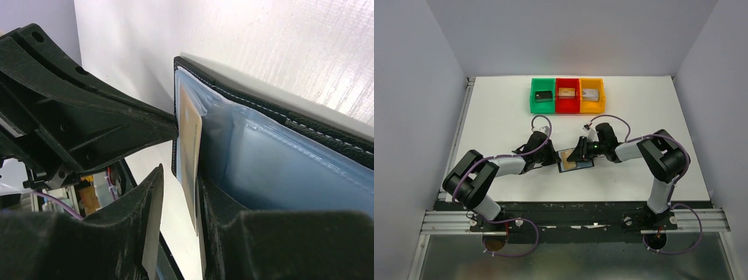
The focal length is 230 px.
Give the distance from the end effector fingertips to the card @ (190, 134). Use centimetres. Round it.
~3 centimeters
